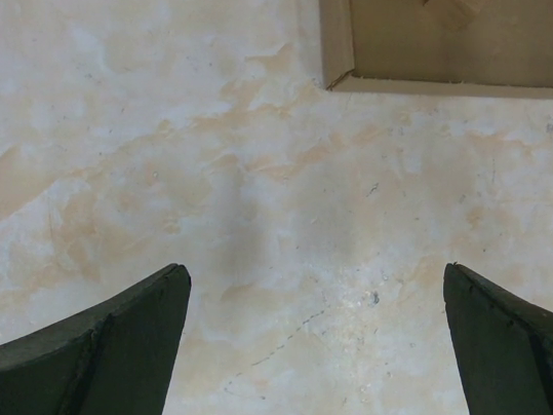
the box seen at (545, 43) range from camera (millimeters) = 299
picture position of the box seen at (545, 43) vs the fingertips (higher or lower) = higher
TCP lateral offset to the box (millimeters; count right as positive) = 156
